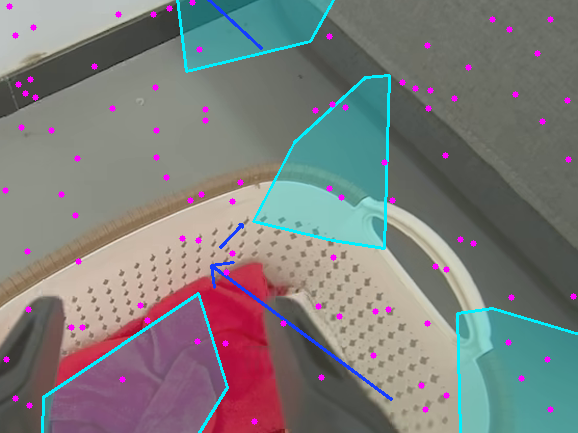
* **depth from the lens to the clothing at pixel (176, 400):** 34.3 cm
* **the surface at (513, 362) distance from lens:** 46.0 cm
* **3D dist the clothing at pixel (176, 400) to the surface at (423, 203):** 30.3 cm
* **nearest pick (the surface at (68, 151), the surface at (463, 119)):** the surface at (463, 119)
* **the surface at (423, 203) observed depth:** 52.3 cm
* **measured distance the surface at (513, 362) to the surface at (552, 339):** 4.5 cm
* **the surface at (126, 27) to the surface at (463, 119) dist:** 33.0 cm
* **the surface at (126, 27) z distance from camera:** 51.4 cm
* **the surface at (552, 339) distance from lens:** 47.9 cm
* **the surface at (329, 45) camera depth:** 50.0 cm
